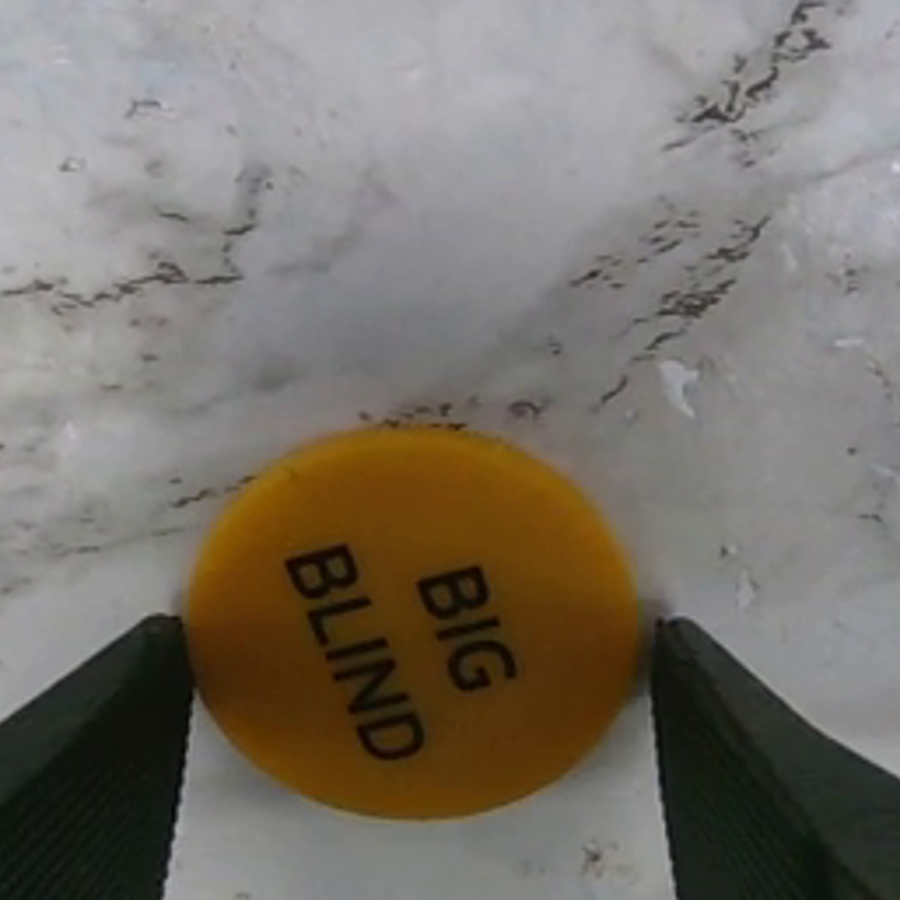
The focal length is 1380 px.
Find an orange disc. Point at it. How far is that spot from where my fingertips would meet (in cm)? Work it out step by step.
Where the fingertips would meet: at (418, 649), depth ≈ 14.9 cm
Orange disc: at (411, 614), depth ≈ 14.3 cm
Forward = object depth − fingertip depth = 14.3 − 14.9 = -0.6 cm
Right of the fingertips ≈ -0.1 cm
Down from the fingertips ≈ -0.4 cm
Straight-line distance = √(forward² + right² + down²) = √((-0.6)² + (-0.1)² + (-0.4)²) = 0.7 cm
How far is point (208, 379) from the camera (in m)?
0.137
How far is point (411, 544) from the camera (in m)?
0.141
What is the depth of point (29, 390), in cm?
13.8
